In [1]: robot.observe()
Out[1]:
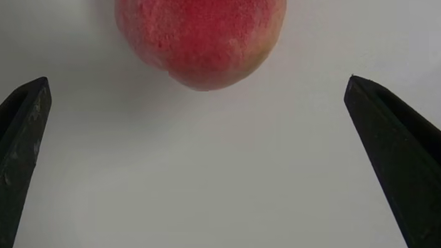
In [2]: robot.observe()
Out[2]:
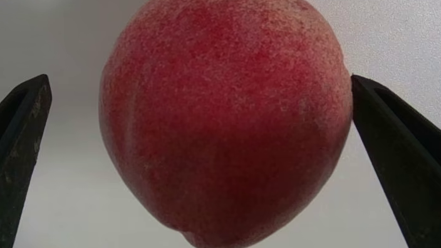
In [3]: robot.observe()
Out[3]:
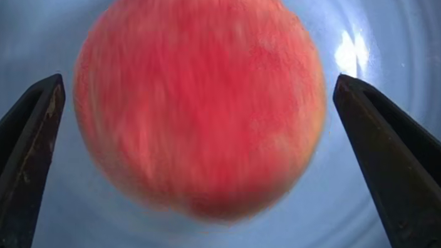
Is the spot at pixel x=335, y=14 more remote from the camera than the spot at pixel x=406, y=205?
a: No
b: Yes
b: Yes
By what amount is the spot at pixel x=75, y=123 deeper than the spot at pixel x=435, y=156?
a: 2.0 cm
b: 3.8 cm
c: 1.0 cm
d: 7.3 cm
d: 7.3 cm
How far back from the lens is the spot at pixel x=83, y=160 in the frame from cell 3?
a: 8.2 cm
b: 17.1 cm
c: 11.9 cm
b: 17.1 cm
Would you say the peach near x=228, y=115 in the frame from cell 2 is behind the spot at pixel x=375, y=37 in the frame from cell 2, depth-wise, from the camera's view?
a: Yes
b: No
b: No
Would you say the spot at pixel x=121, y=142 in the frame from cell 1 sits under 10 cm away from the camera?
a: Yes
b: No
b: No
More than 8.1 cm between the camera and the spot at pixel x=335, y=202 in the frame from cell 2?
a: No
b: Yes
b: Yes
